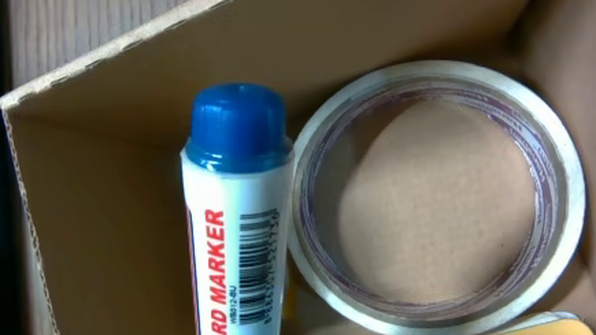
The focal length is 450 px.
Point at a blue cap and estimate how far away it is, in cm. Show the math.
Position in the image: (236, 144)
Endpoints: (192, 128), (284, 128)
Size in pixels = 284 − 192 = 92 px
Actual size ≈ 1.2 cm
Depth = focal length × actual size / size in pixels = 450 × 1.2 / 92 = 5.9 cm
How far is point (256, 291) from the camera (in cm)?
6.7
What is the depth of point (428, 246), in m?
0.162
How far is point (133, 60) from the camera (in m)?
0.096
